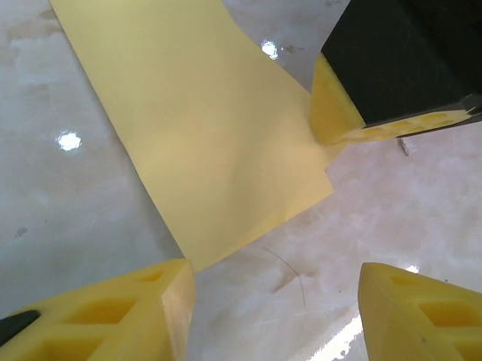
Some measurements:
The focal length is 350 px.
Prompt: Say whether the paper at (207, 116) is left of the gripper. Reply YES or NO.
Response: YES

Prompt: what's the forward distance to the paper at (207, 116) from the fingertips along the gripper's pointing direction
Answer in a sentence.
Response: Counting only the direction the gripper points, the paper at (207, 116) is ahead of the jaw tips by 11.8cm.

